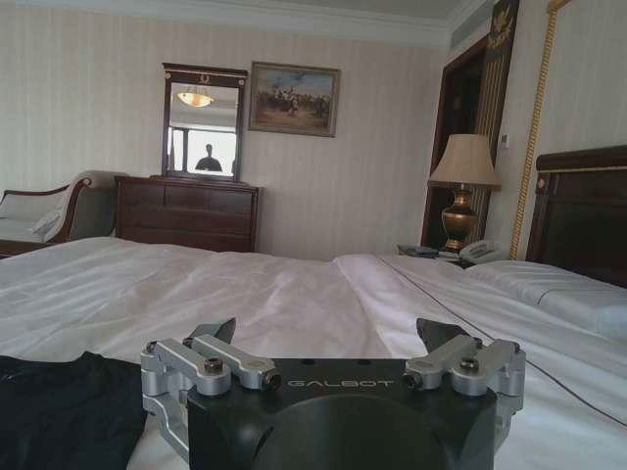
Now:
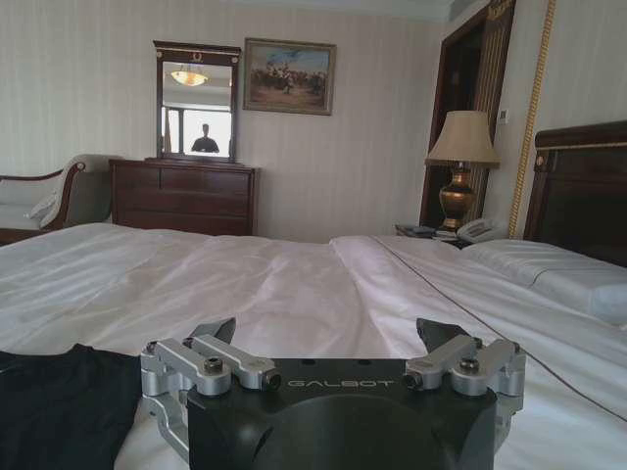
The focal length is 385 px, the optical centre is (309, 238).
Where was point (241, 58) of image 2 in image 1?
[248, 80]
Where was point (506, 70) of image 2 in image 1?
[507, 95]
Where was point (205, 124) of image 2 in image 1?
[208, 144]
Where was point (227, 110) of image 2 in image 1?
[232, 131]
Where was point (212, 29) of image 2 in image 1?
[220, 53]
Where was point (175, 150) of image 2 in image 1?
[179, 168]
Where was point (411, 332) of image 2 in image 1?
[419, 346]
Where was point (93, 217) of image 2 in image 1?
[96, 232]
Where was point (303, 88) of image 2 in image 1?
[307, 110]
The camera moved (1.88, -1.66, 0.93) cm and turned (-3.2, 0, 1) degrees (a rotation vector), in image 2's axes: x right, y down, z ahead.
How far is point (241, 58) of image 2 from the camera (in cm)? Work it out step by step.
Same point in image 1: (248, 80)
Lens distortion: small
With the camera's turn undone = (248, 80) rotated by (3.2, 0, -1) degrees = (243, 55)
Disparity in y = 55 - 58 = -3 px, too small to triangulate
Depth by eye ≈ 337.6 cm
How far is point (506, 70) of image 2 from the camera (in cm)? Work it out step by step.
Same point in image 1: (507, 95)
Lens distortion: small
With the camera's turn undone = (507, 95) rotated by (3.2, 0, -1) degrees = (509, 66)
Disparity in y = 66 - 70 = -4 px, too small to triangulate
Depth by eye ≈ 231.4 cm
